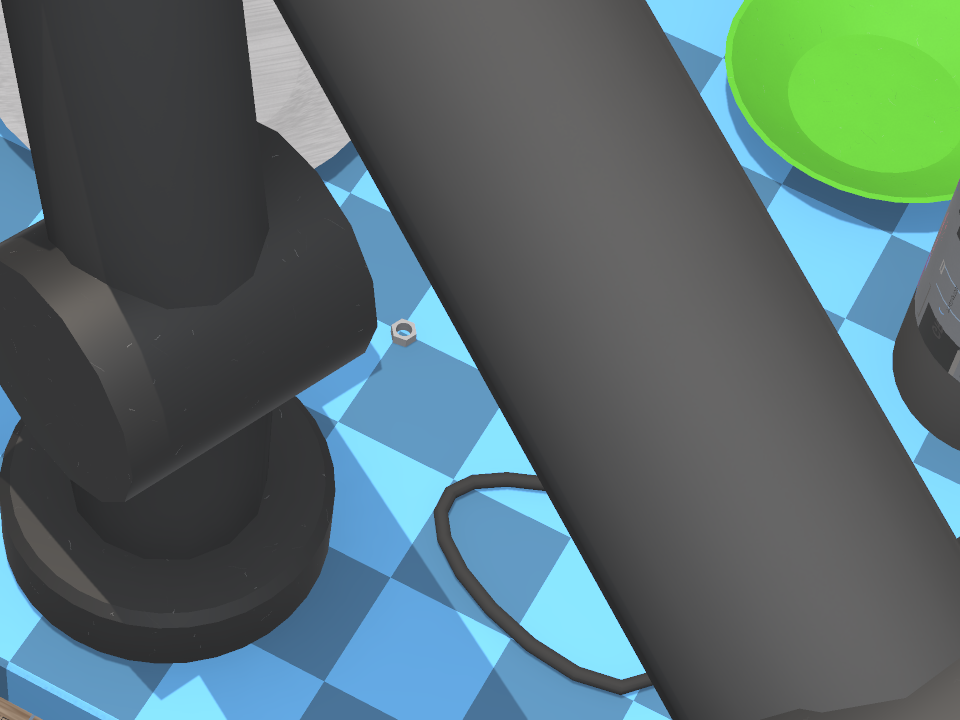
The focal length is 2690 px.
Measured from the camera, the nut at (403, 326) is 1111 mm away.
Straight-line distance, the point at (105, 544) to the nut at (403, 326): 175 mm.
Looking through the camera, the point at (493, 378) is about 599 mm away.
